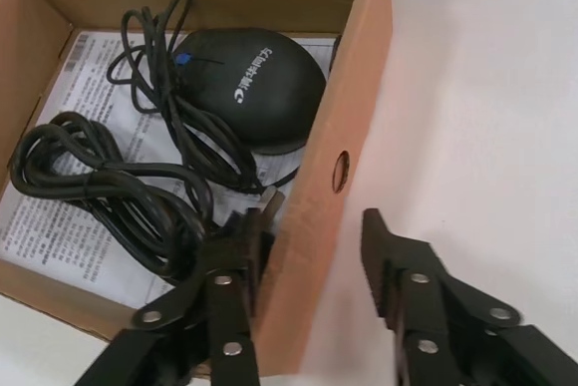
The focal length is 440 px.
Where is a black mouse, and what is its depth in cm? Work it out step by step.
Position in the image: (251, 75)
Opposite edges: (222, 118), (285, 36)
Span in the image = sqrt((285 - 222)^2 + (118 - 36)^2) = 103 px
Real span: about 5.0 cm
Distance = focal length * real span / span in the image = 440 * 5.0 / 103 = 21.4 cm
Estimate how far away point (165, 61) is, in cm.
22.0
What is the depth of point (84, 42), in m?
0.307
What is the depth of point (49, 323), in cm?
25.4
